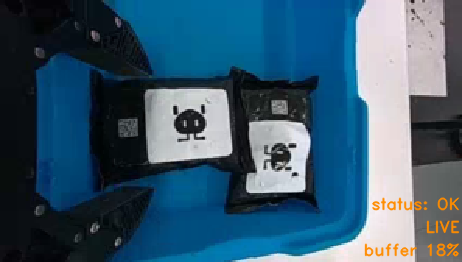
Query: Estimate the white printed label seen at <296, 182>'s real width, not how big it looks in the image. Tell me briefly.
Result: Around 5.1 centimeters across.
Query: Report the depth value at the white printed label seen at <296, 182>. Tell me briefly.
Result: 22.2 centimeters.
